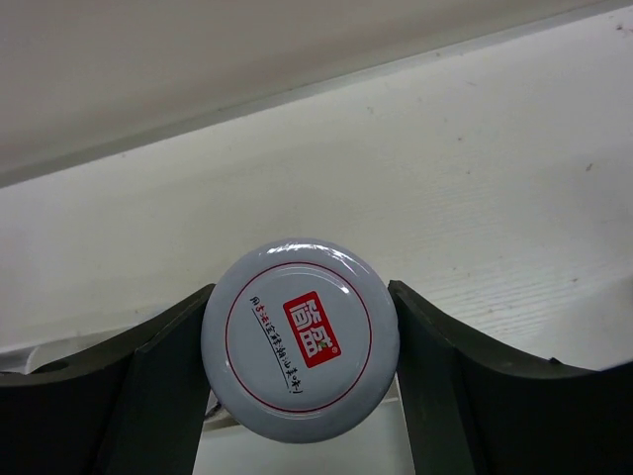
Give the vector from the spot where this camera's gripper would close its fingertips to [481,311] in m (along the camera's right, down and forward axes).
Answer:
(0.119, 0.030, 0.122)

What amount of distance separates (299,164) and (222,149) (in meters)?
0.080

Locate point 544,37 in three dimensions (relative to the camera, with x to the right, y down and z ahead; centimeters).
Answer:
(20.1, -18.1, 34.1)

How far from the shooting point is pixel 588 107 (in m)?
0.308

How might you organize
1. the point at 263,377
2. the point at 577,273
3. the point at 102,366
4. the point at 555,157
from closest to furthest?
the point at 102,366, the point at 263,377, the point at 577,273, the point at 555,157

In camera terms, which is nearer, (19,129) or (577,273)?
(577,273)

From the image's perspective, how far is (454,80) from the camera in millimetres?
343

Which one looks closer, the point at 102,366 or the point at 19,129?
the point at 102,366

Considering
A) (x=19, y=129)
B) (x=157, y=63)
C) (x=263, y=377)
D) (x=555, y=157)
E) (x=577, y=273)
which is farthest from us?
(x=19, y=129)

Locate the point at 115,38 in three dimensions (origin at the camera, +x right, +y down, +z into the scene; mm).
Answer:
(-166, -166, 314)

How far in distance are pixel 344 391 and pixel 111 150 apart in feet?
1.286

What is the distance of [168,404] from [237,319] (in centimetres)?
2.8

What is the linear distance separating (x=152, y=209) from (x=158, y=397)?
0.989 feet

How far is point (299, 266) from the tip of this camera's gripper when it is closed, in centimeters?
3.8

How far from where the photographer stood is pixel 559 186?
0.291 metres

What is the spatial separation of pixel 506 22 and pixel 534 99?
8.9cm

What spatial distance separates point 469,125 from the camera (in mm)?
324

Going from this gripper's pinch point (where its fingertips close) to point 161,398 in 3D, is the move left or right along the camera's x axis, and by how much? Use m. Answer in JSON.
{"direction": "left", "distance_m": 0.032}

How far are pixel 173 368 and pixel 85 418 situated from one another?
0.036m

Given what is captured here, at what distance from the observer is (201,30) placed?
32.0 cm

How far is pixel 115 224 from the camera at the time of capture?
36.2 centimetres

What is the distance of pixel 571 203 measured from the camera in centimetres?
28.5

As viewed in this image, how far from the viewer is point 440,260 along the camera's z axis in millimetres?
289

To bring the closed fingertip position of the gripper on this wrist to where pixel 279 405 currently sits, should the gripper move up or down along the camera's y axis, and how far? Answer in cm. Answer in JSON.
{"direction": "down", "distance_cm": 2.5}

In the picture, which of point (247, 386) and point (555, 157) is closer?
point (247, 386)

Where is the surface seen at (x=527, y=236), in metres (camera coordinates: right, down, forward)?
(0.153, -0.004, 0.283)

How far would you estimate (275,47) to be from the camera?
13.78 inches
